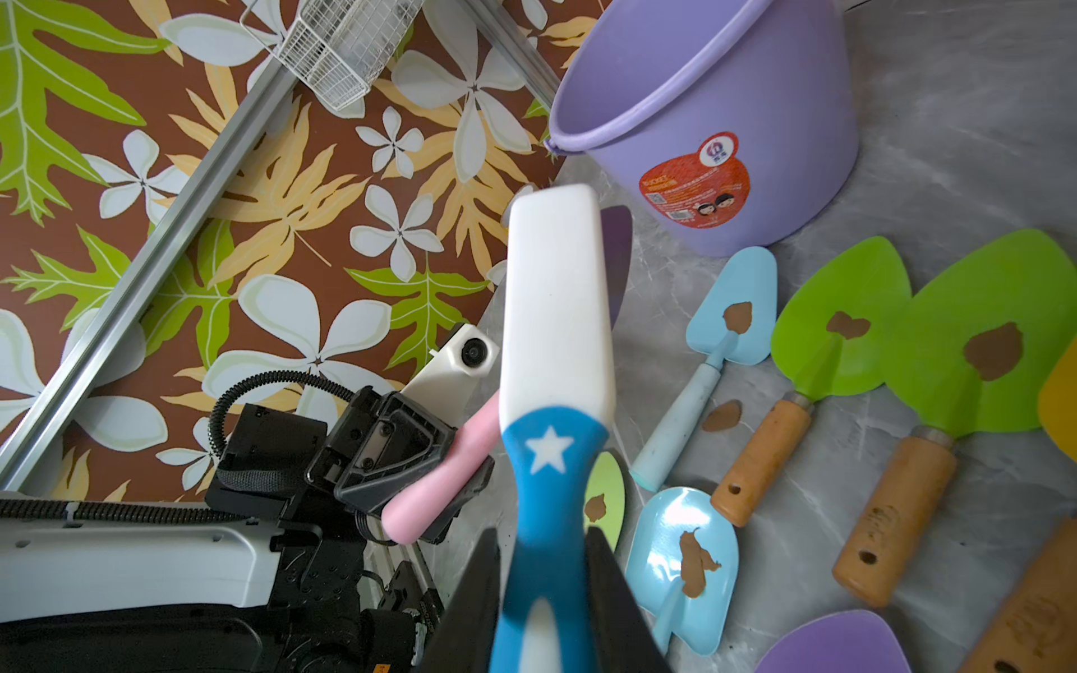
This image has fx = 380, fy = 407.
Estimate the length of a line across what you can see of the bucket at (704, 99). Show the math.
Actual size ≈ 22.5 cm
Edges: (549, 128), (855, 128)
Apparent size = 855 - 549 = 306 px
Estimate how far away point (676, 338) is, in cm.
35.3
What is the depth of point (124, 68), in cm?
43.3
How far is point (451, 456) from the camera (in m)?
0.20
